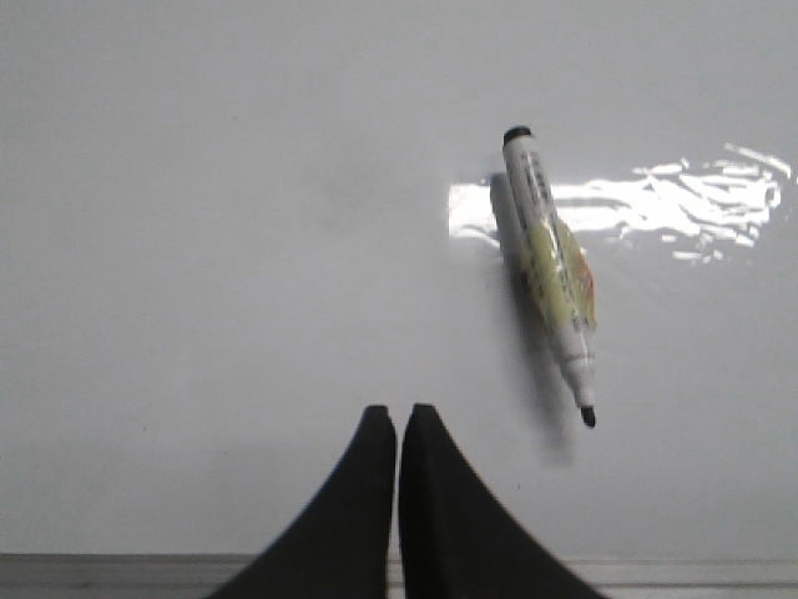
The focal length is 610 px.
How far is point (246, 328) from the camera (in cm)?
26.5
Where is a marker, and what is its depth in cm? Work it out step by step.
Pixel: (555, 268)
Endpoints: (503, 138), (594, 371)
Apparent size = √((594 − 503)² + (371 − 138)²) = 250 px
Real size ≈ 10.9 cm
Distance from the camera = focal length × real size ÷ apparent size = 610 × 10.9 ÷ 250 = 26.6 cm
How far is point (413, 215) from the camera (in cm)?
28.8
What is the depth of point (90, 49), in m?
0.322
